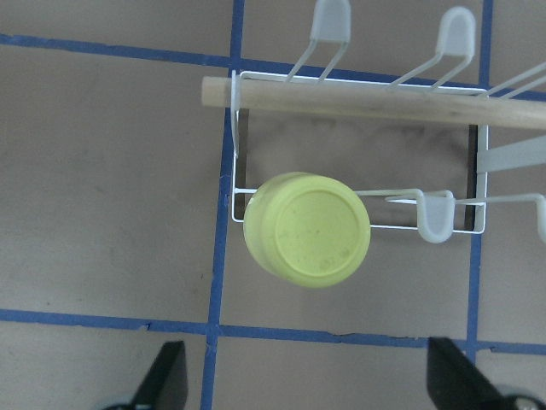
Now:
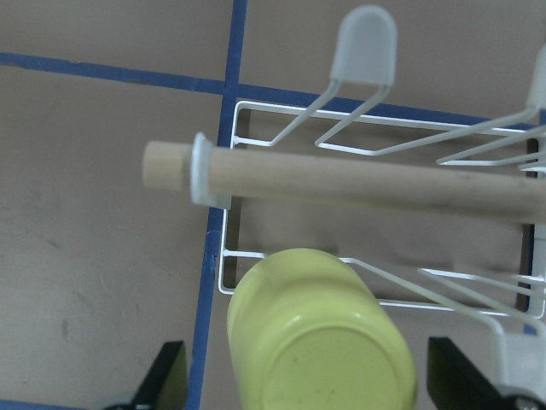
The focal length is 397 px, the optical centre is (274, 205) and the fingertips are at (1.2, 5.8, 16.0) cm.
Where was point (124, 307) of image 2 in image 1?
[157, 236]
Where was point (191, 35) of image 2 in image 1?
[201, 22]
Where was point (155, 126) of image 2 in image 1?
[177, 93]
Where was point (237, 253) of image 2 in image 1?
[245, 190]
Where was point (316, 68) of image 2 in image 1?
[299, 47]
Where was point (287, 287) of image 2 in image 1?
[287, 179]
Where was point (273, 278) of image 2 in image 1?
[277, 180]
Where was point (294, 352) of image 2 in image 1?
[293, 207]
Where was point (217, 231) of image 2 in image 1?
[229, 175]
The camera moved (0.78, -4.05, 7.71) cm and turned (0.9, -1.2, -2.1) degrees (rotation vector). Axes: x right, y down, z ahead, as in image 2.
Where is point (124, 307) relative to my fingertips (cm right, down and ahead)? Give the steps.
In image 1: (157, 236)
Lens distortion: small
Without the rotation = (157, 236) rotated by (-0.9, 1.2, 2.1) degrees = (165, 238)
Shift in y = 238 - 307 = -69 px
Pixels from centre = 238 - 205 = 33 px
Depth = (focal length × move down - pixels from centre × move ahead) / shift = (397 × (-4.05) - 33 × 7.71) / (-69) = (-1607.85 - 254.43) / (-69) = -1862.28 / (-69) = 27.0 cm
Right of the camera = (x - centre x) × depth / focal length = (124 - 274) × 27.0 / 397 = -10.2 cm
Down from the camera = (y - centre y) × depth / focal length = (307 - 205) × 27.0 / 397 = 6.9 cm
Offset = (right, down, depth) - fingertips = (-10.2, 6.9, 27.0) - (1.2, 5.8, 16.0) = (-11.4, 1.1, 11.0) cm
Between the fingers? no
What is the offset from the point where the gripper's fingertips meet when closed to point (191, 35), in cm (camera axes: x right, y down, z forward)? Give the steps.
In image 1: (201, 22)
Lens distortion: small
Without the rotation = (201, 22) rotated by (-0.9, 1.2, 2.1) degrees = (217, 28)
Shift in x = 217 - 191 = 26 px
Pixels from centre = 217 - 274 = -57 px
Depth = (focal length × move right - pixels from centre × move ahead) / shift = (397 × 0.78 - (-57) × 7.71) / 26 = (309.66 - (-439.47)) / 26 = 749.13 / 26 = 28.8 cm
Right of the camera = (x - centre x) × depth / focal length = (191 - 274) × 28.8 / 397 = -6.0 cm
Down from the camera = (y - centre y) × depth / focal length = (35 - 205) × 28.8 / 397 = -12.3 cm
Offset = (right, down, depth) - fingertips = (-6.0, -12.3, 28.8) - (1.2, 5.8, 16.0) = (-7.2, -18.1, 12.8) cm
Between the fingers? no
